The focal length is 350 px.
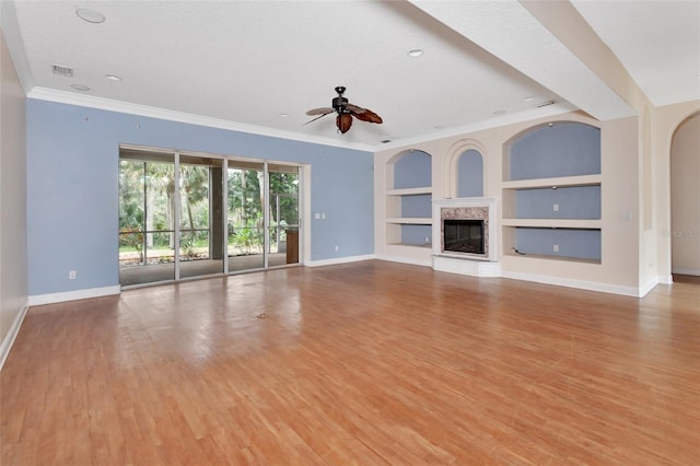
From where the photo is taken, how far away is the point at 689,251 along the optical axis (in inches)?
269

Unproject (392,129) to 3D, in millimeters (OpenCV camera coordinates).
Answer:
(879, -2157, 7273)

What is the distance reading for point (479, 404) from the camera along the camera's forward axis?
7.49 feet

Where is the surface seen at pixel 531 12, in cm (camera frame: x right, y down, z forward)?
(127, -154, 244)

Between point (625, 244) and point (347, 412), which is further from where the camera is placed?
point (625, 244)

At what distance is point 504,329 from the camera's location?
3.71 m

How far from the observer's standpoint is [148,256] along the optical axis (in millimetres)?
6391

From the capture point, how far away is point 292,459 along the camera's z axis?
176cm

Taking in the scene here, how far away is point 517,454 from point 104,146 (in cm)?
634

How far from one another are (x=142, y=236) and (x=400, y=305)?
15.5 feet

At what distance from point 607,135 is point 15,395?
7.44m

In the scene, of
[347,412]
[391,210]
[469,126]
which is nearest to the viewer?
[347,412]

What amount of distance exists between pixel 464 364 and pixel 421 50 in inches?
124

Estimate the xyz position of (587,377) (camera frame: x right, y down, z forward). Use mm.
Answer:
(1789, 1090, 2621)

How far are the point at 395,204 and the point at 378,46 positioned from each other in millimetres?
5828

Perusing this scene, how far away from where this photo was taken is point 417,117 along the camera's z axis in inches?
251

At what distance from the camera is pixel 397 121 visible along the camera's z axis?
6664 millimetres

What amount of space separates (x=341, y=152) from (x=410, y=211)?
233 centimetres

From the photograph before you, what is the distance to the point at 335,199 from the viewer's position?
8461mm

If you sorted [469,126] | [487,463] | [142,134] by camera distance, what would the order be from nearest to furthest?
[487,463] < [142,134] < [469,126]

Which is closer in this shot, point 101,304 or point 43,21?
point 43,21

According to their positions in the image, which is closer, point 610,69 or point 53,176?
point 610,69

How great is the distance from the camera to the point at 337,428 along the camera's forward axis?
80.0 inches
